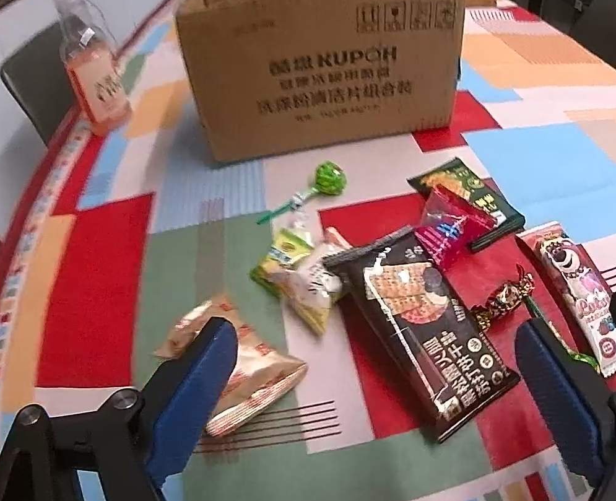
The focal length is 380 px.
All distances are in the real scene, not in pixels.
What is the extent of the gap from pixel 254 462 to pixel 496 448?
135mm

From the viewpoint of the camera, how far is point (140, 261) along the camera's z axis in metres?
0.294

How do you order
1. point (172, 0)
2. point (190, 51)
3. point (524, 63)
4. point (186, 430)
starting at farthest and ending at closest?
point (172, 0)
point (524, 63)
point (190, 51)
point (186, 430)

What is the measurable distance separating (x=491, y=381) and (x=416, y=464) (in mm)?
61

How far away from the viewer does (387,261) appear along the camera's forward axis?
0.724 ft

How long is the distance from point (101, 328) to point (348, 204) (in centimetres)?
22.0

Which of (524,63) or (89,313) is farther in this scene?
(524,63)

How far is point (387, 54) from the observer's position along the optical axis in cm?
27.5

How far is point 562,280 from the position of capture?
213 mm

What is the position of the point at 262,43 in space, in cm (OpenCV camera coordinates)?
(-4.0, -15.5, 25.9)

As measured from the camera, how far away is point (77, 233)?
0.326 meters

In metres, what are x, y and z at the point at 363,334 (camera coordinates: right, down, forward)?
(0.034, 0.052, 0.232)

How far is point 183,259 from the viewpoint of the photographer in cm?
28.9

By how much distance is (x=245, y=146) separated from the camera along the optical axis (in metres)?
0.335

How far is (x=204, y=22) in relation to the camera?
0.239 m

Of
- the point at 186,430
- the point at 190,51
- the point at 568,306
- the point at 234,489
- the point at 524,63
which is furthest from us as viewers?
the point at 524,63

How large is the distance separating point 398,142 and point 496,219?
0.140 m

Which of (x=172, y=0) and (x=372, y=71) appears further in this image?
(x=172, y=0)

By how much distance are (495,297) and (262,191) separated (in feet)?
0.678

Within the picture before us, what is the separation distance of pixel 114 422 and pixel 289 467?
0.145m

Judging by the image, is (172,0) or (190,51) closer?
(190,51)

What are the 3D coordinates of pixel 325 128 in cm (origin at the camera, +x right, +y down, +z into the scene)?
(1.4, -10.9, 33.0)

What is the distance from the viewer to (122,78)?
1.780ft
